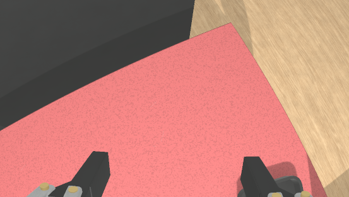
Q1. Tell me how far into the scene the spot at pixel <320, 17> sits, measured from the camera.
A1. 60.0 inches

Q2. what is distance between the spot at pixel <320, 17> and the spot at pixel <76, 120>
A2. 66.7 inches

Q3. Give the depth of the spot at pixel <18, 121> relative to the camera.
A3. 17.6 inches

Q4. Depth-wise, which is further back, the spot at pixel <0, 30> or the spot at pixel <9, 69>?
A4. the spot at pixel <9, 69>

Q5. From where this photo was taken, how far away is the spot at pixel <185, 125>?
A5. 17.8 inches

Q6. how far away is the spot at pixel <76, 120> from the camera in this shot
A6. 17.7 inches

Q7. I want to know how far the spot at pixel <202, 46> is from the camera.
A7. 19.5 inches

